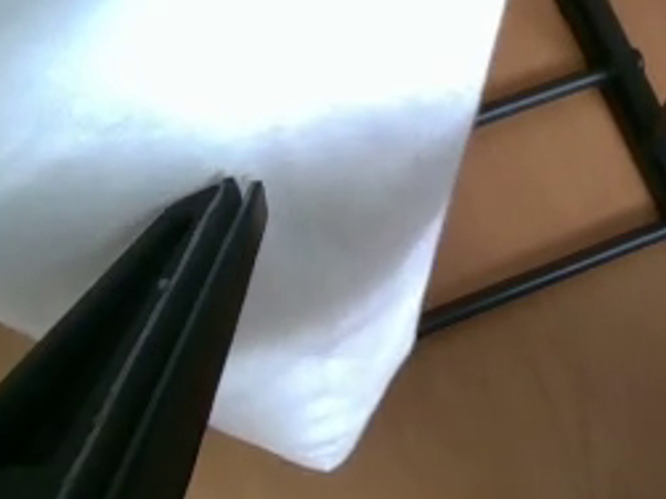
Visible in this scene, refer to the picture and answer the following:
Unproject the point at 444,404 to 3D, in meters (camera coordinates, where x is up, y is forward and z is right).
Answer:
(-0.132, 0.738, 0.096)

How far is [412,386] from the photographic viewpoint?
2.456 ft

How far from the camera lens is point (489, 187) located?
0.794 metres

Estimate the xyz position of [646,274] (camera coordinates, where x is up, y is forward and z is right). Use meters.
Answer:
(-0.023, 0.747, 0.281)

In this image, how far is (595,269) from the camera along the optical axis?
755 mm

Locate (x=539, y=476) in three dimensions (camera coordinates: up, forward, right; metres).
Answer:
(-0.189, 0.706, 0.172)

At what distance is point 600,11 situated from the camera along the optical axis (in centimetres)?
79.9

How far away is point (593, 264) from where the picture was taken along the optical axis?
73.9 centimetres

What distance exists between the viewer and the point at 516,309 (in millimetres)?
755

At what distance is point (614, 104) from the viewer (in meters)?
0.796

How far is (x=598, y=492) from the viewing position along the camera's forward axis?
695mm

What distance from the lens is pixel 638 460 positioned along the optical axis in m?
0.699
